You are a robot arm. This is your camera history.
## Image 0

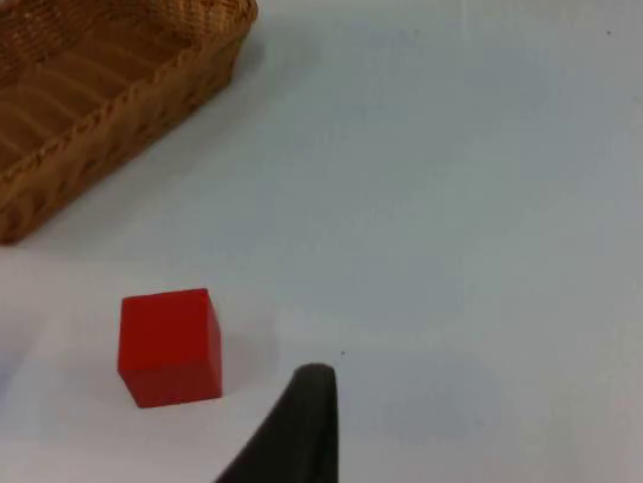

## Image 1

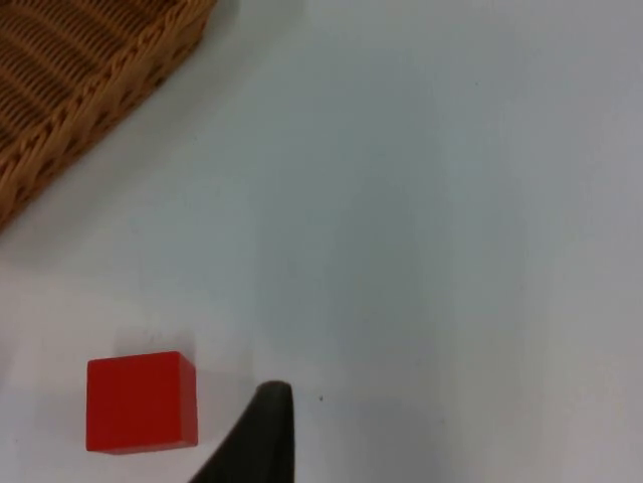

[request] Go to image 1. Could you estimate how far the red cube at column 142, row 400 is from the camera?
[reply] 32.4cm
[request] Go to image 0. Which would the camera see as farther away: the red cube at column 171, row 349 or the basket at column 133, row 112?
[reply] the basket
